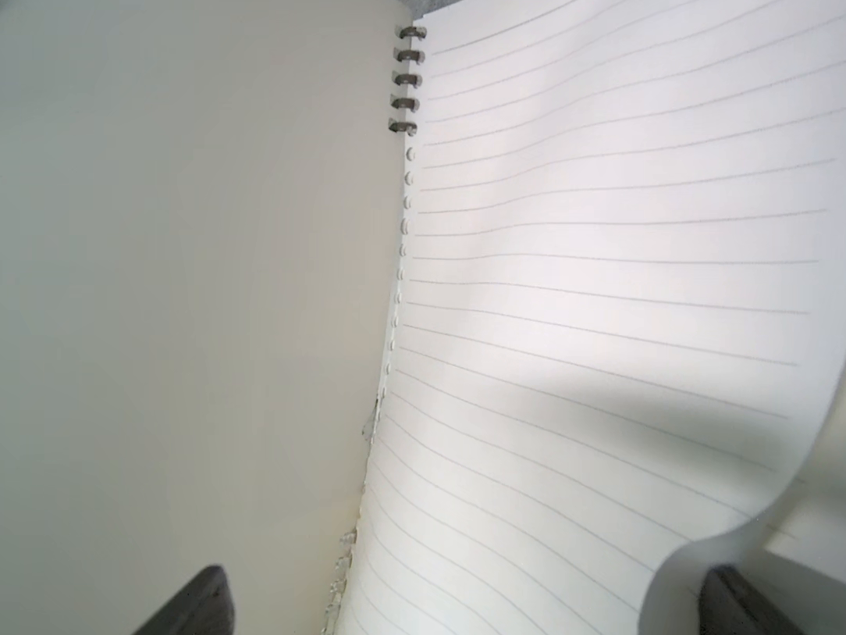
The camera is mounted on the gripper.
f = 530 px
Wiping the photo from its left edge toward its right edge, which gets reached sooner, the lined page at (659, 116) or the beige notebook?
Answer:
the beige notebook
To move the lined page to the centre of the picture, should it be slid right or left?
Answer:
left
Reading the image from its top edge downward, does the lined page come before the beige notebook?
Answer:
yes
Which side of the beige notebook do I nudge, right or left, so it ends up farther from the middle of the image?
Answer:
right
